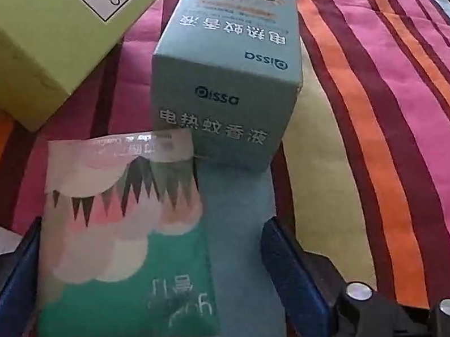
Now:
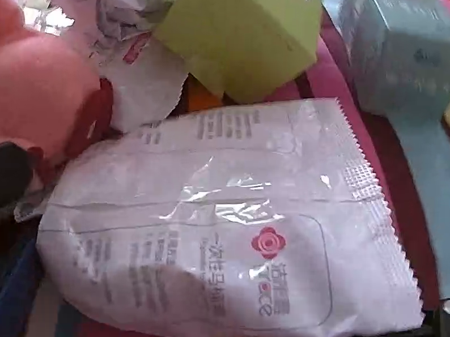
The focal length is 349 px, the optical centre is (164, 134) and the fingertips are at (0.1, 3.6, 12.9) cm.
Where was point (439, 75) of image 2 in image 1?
[239, 115]
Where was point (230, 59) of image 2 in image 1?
[6, 88]
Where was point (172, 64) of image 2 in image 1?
out of view
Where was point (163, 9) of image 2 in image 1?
out of view
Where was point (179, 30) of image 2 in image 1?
out of view
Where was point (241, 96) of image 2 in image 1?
[24, 119]
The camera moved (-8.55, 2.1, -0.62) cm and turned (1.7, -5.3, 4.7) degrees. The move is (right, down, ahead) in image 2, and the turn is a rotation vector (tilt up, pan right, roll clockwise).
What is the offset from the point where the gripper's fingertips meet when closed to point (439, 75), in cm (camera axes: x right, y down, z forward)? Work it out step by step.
In image 1: (239, 115)
Lens distortion: too large to triangulate
Depth ≈ 12.1 cm
Right of the camera ≈ 12.6 cm
Down from the camera ≈ -2.7 cm
From the fingertips = (right, down, depth) - fingertips = (12.6, -2.7, 12.1) - (0.1, 3.6, 12.9) = (12.5, -6.3, -0.8) cm
If I closed now, would that point be between the fingertips? no
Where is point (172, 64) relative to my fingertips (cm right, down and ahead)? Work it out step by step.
In image 1: out of view, so can't triangulate
Depth ≈ 15.8 cm
Right of the camera = (x - centre x) * depth / focal length = (172 - 164) * 15.8 / 349 = 0.4 cm
Down from the camera = (y - centre y) * depth / focal length = (64 - 134) * 15.8 / 349 = -3.2 cm
From the fingertips = (right, down, depth) - fingertips = (0.4, -3.2, 15.8) - (0.1, 3.6, 12.9) = (0.3, -6.8, 2.9) cm
If I closed now, would that point be between the fingertips? no
